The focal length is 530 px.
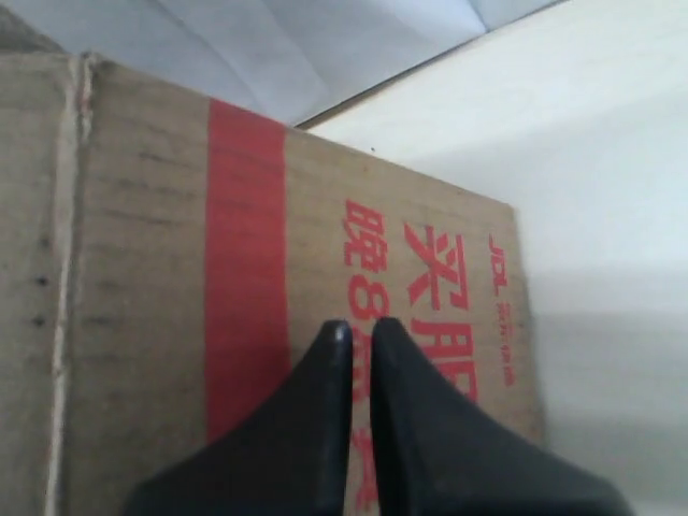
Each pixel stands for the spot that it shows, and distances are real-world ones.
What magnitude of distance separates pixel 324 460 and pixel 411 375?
0.100ft

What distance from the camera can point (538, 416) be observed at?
214 millimetres

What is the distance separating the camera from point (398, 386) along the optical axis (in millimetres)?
86

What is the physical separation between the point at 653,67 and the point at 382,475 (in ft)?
0.67

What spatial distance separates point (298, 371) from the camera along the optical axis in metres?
0.09

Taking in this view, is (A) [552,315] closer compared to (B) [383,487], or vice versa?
(B) [383,487]

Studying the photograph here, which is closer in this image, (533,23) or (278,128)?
(278,128)

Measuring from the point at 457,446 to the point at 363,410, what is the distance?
0.199ft

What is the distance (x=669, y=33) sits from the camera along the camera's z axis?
21.6cm

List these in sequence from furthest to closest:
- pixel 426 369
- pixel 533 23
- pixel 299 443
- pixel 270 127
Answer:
pixel 533 23, pixel 270 127, pixel 426 369, pixel 299 443

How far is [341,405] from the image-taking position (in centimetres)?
8.2

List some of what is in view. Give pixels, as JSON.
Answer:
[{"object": "broad red band", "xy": [244, 269]}]

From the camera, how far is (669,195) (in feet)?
0.68

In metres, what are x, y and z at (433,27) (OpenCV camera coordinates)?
(0.045, -0.104, 0.264)

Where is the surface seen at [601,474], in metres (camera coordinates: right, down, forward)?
(0.100, 0.091, 0.206)

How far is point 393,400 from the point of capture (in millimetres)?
83

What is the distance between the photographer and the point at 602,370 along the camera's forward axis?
211mm

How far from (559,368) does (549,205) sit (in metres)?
0.07
